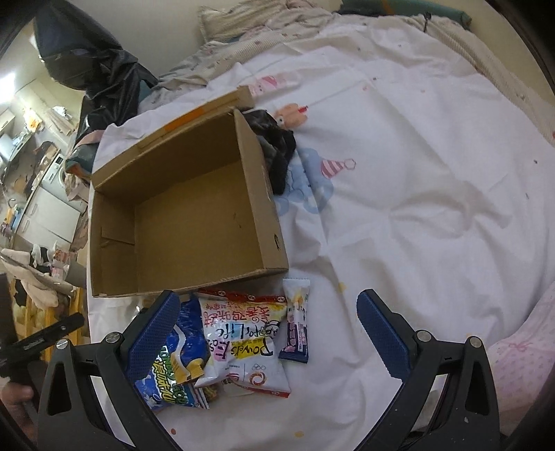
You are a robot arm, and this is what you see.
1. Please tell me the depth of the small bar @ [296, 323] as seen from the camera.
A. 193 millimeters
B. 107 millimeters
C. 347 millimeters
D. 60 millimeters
A. 193 millimeters
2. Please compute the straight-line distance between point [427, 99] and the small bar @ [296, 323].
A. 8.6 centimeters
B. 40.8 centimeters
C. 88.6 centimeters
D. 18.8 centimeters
B. 40.8 centimeters
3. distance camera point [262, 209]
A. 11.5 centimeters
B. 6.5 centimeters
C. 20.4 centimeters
C. 20.4 centimeters
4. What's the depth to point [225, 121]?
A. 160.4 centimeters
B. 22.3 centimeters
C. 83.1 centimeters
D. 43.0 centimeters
B. 22.3 centimeters
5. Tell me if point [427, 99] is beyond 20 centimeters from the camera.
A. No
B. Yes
B. Yes
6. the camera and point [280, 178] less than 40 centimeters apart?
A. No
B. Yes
B. Yes
